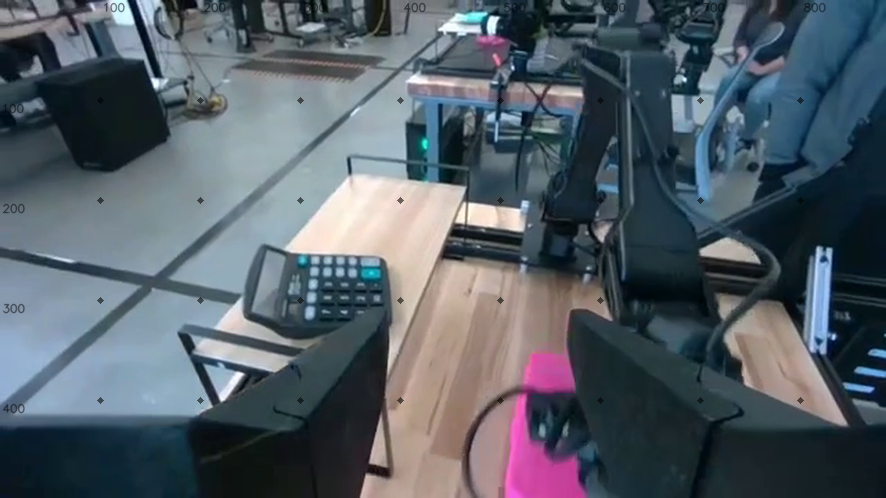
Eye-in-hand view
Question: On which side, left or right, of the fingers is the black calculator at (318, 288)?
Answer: left

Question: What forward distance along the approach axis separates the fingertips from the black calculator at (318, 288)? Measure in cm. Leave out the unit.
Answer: 34.7

